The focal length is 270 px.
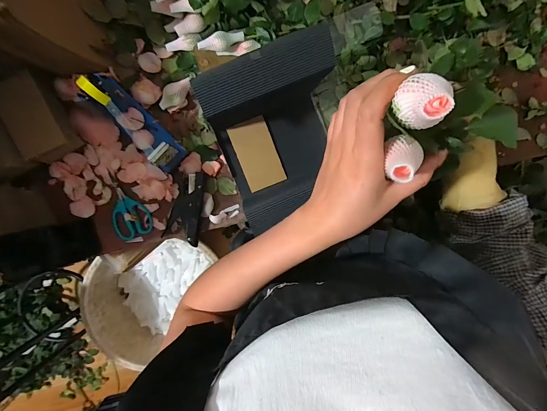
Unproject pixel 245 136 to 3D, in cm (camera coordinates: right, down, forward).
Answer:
(-5.8, -14.1, 55.3)

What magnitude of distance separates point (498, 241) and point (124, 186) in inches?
24.95

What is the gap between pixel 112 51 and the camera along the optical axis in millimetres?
548

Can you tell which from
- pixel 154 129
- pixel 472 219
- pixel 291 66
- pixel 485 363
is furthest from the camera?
pixel 154 129

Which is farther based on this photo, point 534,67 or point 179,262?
point 179,262

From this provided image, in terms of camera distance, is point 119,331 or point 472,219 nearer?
point 472,219

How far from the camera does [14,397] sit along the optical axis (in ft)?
4.309

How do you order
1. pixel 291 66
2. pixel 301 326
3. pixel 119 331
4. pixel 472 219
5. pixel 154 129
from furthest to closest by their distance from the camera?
pixel 119 331 > pixel 154 129 > pixel 291 66 > pixel 472 219 > pixel 301 326

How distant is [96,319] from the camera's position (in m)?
1.075

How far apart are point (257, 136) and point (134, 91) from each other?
0.259 meters

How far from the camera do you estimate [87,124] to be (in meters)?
0.535

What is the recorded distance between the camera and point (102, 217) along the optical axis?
0.568m

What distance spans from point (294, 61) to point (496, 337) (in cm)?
39.5

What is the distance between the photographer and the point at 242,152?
559 millimetres

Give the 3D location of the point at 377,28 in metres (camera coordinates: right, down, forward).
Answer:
(0.202, -0.344, 0.532)

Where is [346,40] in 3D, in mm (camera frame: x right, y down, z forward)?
(143, -324, 537)

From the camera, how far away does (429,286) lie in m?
0.216

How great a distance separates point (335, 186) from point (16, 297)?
1.609m

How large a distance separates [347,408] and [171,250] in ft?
3.826

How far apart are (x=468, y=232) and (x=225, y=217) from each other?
0.427 metres

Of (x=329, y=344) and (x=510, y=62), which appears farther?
(x=510, y=62)

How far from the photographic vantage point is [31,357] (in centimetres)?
129.3

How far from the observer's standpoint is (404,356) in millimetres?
185
